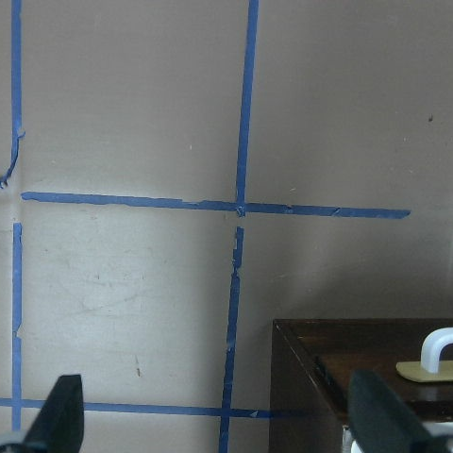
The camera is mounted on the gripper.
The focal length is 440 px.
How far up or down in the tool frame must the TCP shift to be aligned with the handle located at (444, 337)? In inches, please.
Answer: down: 1.8 inches
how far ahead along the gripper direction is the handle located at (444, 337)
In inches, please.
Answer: 6.7 inches
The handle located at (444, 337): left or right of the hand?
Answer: right
